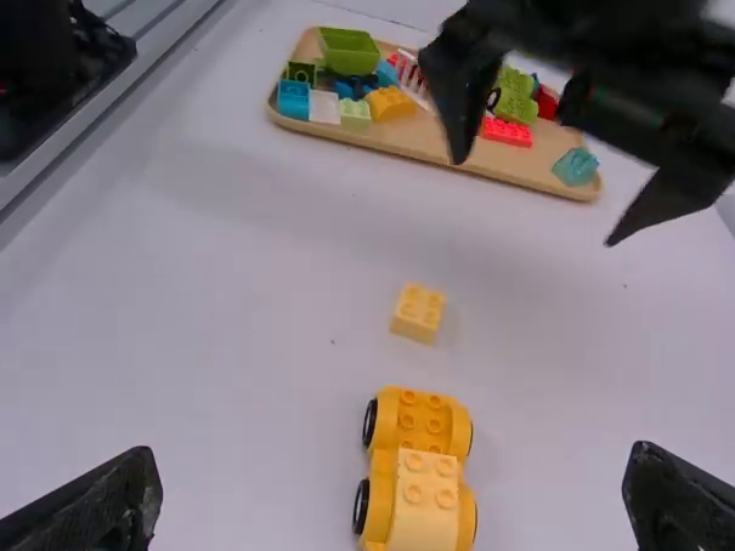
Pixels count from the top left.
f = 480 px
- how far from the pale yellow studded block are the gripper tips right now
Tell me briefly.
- Approximately 6in.
